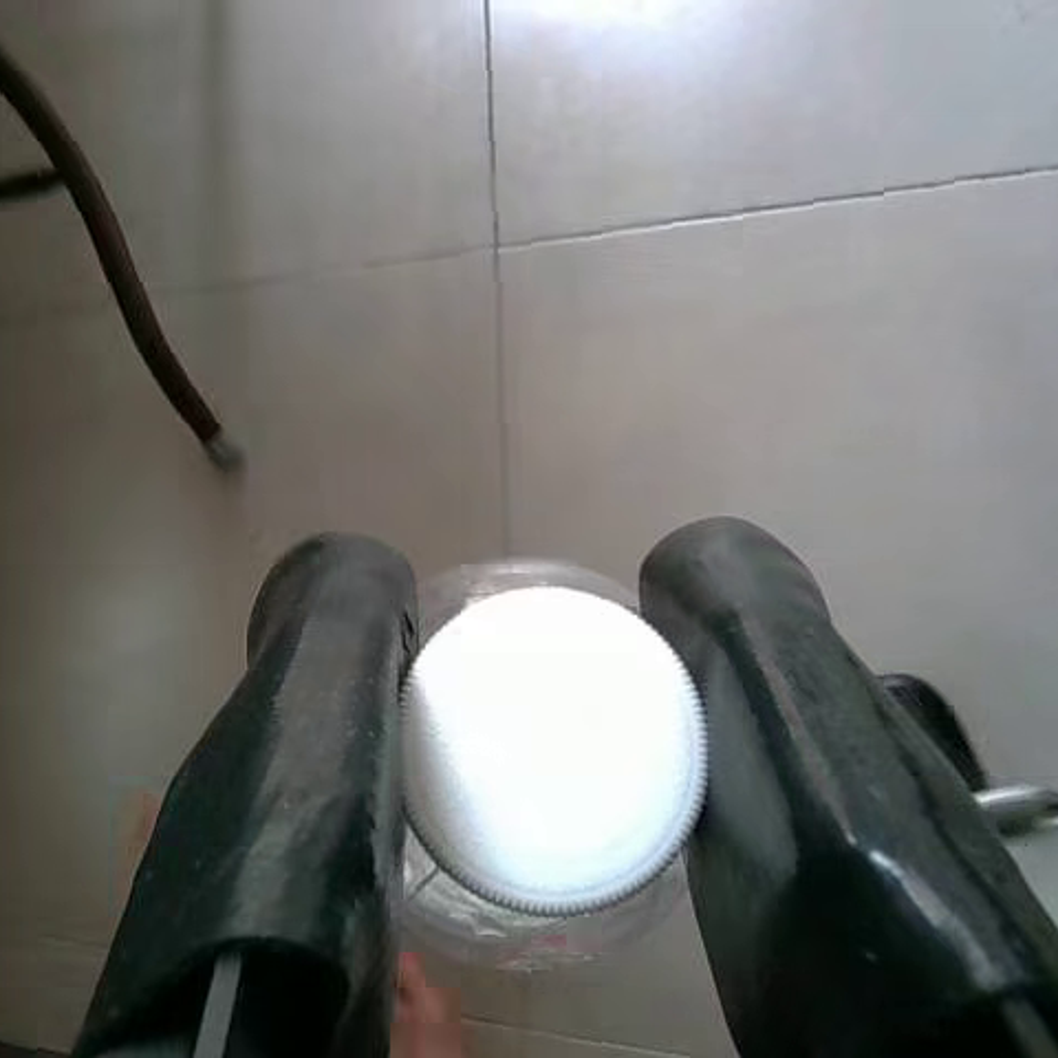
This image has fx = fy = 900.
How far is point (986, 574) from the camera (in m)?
0.571
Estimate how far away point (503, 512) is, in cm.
67.4
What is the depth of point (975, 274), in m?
0.572
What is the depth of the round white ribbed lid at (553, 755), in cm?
7.7
